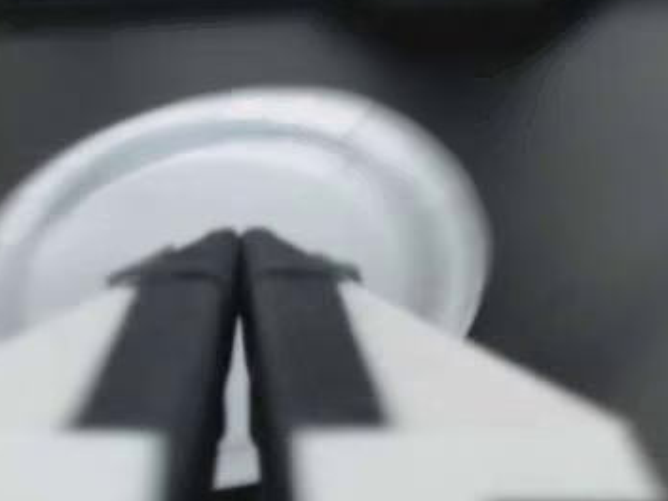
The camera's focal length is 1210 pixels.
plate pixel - <232, 196>
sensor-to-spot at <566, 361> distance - 22.7 inches.
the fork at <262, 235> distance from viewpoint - No fork visible.
